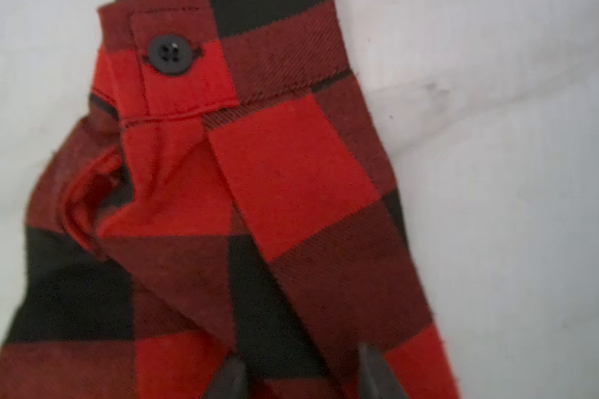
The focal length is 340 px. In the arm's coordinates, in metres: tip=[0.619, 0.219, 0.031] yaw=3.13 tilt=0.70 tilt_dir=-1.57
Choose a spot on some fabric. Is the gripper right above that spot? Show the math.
Fabric: pixel (215, 218)
Going straight down, the gripper lands at: (296, 367)
Gap right in the picture ~ -0.022 m
Gap up in the picture ~ 0.037 m
Picture right, in the arm's axes = (cos(yaw), sin(yaw)) = (cos(3.13), sin(3.13)) = (-1.000, 0.012)
Picture up, in the arm's axes = (-sin(yaw), cos(yaw)) = (-0.012, -1.000)
Move = gap right * picture right + gap up * picture up = -0.022 * (-1.000, 0.012) + 0.037 * (-0.012, -1.000) = (0.022, -0.037) m
New position = tip + move = (0.619, 0.219) + (0.022, -0.037) = (0.641, 0.182) m
Length of the move = sqrt(0.022**2 + (-0.037)**2) = 0.043 m
Lined up (within 0.02 m)? 0.043 >= 0.02, so no
